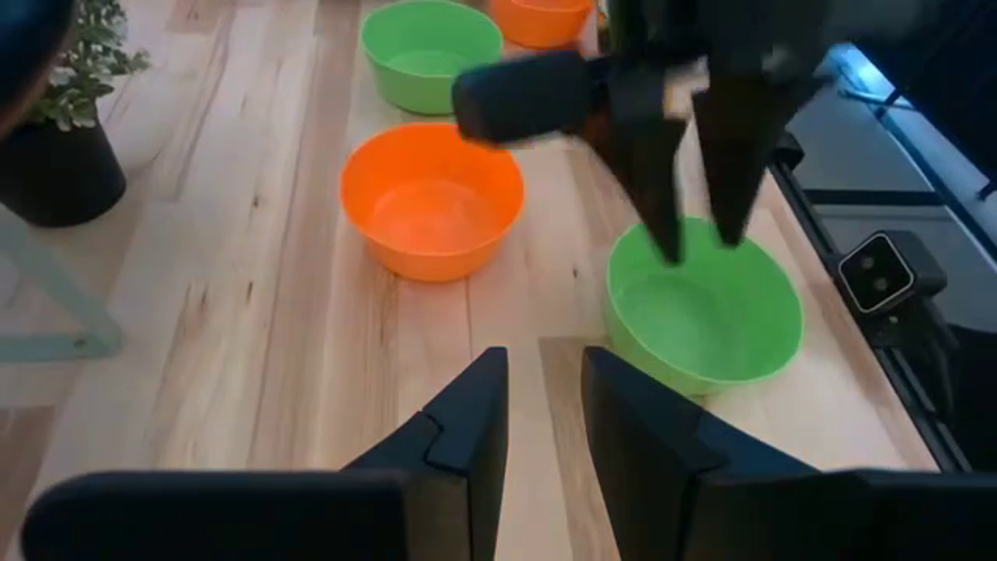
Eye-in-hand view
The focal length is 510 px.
To line up with the green mini bowl seen at 704,314, the gripper must shift right.
The off-center distance of the plain red-orange round bowl seen at 430,189 from the gripper centerline is 65 millimeters to the left.
